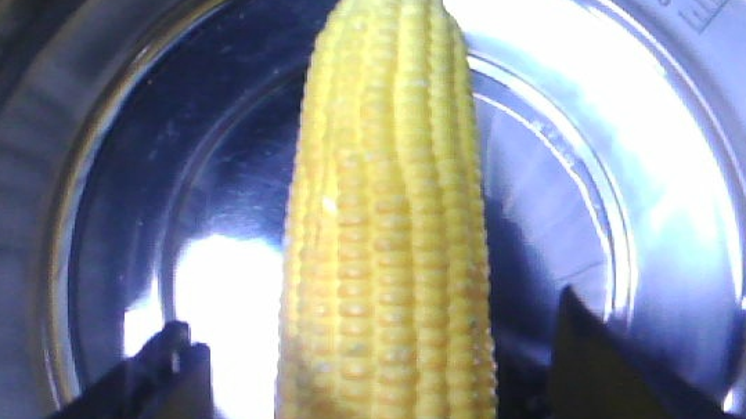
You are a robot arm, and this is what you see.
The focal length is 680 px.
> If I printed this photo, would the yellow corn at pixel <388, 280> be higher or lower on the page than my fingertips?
higher
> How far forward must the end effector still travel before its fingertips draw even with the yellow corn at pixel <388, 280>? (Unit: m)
0.028
